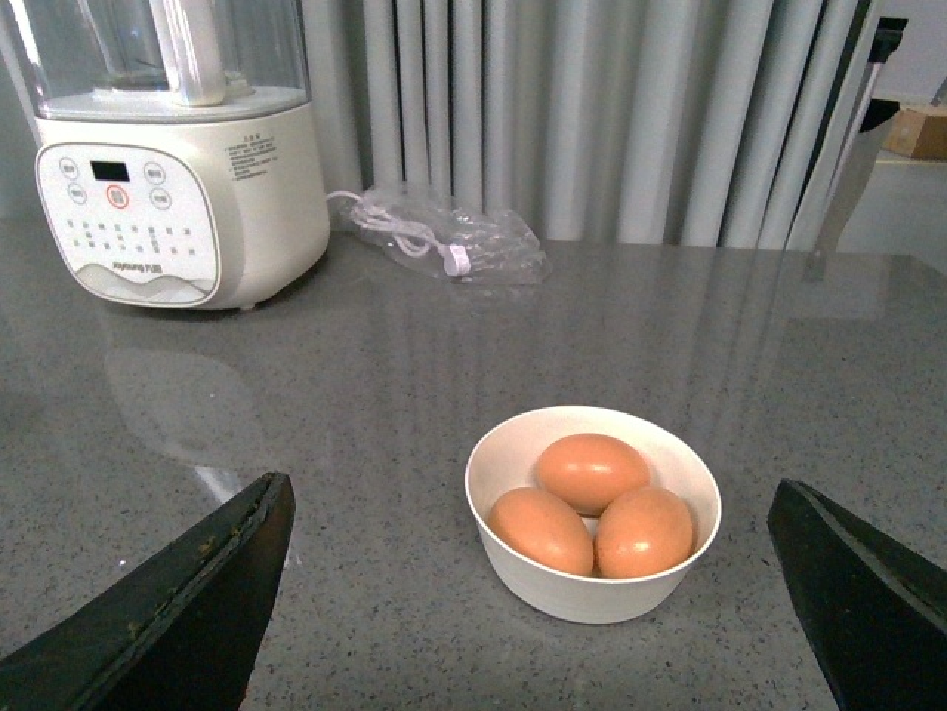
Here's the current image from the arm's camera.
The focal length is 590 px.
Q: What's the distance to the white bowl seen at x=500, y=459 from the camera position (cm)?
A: 31.1cm.
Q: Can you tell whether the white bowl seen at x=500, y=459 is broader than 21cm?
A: No.
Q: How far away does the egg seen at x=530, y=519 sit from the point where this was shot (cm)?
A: 26.4cm.
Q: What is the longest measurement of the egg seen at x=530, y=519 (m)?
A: 0.051m.
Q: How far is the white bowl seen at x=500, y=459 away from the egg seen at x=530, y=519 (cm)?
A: 5.2cm.
